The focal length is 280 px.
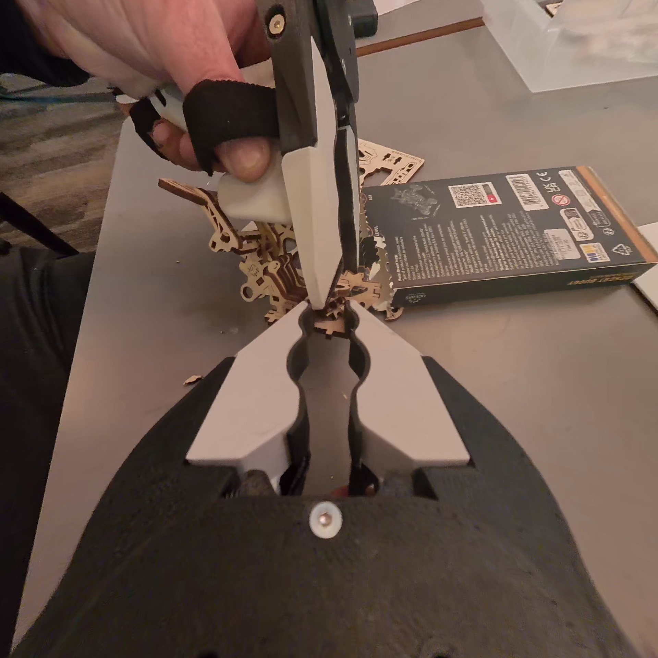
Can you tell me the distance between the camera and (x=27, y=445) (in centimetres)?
18.0

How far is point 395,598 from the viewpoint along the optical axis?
41mm

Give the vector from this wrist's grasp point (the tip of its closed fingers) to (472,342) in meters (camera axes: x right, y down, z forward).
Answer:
(0.092, 0.024, 0.026)

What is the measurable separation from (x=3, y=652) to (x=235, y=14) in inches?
12.49

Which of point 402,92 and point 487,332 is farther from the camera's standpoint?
point 402,92

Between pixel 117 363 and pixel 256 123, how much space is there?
7.27 inches

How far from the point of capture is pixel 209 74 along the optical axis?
0.108 metres

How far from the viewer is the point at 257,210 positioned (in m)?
0.127

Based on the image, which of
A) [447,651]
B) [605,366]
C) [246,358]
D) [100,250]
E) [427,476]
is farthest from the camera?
[100,250]

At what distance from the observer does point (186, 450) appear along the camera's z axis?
6.4cm

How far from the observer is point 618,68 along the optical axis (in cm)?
27.0

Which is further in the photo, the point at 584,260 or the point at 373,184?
the point at 373,184

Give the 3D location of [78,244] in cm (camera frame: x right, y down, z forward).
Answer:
(-114.1, -38.4, 126.0)

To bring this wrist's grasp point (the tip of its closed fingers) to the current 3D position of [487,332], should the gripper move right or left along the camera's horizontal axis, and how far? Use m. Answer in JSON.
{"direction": "right", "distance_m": 0.103}

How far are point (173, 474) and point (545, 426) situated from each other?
7.15 inches

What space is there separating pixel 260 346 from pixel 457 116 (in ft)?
1.078

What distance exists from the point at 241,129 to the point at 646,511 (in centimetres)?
25.2

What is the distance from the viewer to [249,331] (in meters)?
0.199

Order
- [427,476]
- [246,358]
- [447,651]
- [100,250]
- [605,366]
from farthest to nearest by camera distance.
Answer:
[100,250], [605,366], [246,358], [427,476], [447,651]

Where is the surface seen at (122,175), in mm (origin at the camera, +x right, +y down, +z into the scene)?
(-222, -165, 298)

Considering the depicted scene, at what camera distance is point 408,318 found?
7.52 inches

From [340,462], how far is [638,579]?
0.459 feet

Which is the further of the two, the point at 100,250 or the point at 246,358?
the point at 100,250

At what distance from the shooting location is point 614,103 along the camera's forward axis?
0.265 meters

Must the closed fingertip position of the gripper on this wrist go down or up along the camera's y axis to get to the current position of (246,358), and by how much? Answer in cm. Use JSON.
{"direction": "down", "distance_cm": 2.5}

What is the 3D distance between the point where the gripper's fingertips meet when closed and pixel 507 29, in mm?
399

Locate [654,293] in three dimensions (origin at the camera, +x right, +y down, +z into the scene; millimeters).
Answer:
(208, -23, 176)
